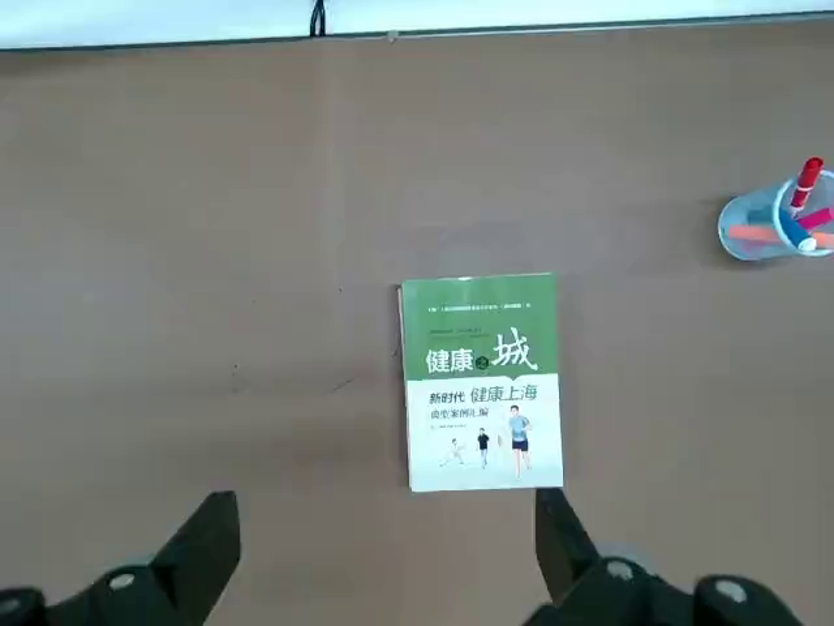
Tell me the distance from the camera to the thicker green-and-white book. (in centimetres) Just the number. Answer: 57.1
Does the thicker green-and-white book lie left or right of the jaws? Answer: right
